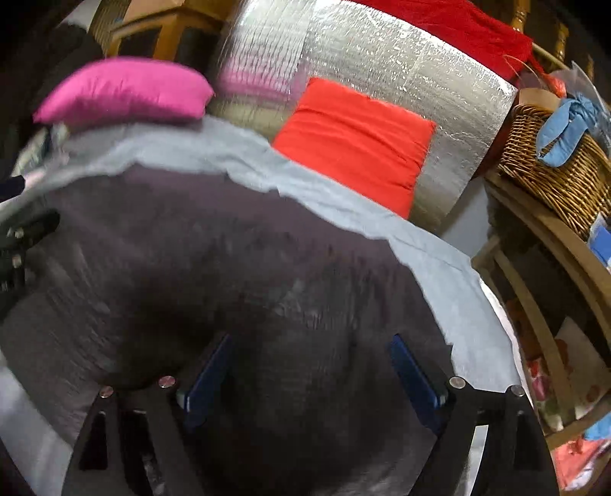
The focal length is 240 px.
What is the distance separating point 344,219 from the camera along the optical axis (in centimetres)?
38.6

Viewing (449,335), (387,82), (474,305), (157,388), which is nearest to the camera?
(157,388)

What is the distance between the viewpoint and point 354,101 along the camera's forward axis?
537mm

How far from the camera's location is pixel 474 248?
0.749m

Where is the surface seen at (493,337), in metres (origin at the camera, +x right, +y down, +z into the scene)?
(0.297, 0.117, 0.281)

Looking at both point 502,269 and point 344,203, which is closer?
point 344,203

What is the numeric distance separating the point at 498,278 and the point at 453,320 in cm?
63.0

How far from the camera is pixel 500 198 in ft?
1.676

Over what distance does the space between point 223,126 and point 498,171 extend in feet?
2.297

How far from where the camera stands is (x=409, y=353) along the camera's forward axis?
0.094 metres

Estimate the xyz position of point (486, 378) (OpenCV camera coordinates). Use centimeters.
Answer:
(22.5, 14.3, 21.0)

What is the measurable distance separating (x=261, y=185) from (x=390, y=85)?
1.726 feet

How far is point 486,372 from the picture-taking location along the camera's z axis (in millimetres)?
218

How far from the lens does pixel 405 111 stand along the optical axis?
0.539 meters

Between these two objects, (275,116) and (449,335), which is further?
(275,116)

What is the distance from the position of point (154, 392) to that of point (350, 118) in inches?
26.07

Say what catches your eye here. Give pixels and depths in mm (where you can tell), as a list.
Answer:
- pink pillow [126,92]
- red cushion [355,141]: 524 mm
- silver foil mat [382,57]
- sheet [439,260]: 412 mm
- wicker basket [553,172]

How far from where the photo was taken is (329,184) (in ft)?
1.508
